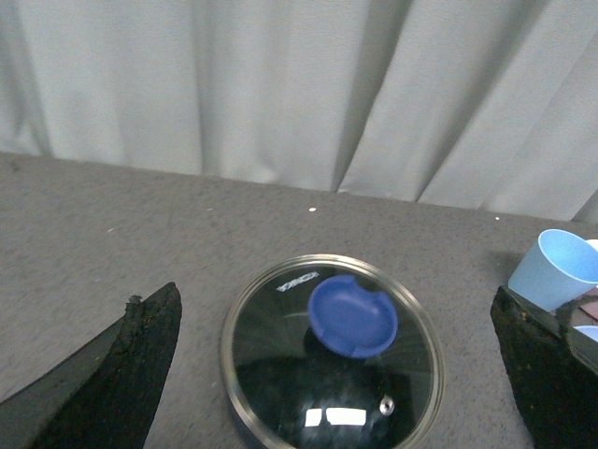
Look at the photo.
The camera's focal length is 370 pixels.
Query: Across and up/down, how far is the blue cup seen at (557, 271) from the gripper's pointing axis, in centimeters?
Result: right: 25.7 cm / down: 16.0 cm
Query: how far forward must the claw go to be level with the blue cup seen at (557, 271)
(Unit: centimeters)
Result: 22.9 cm
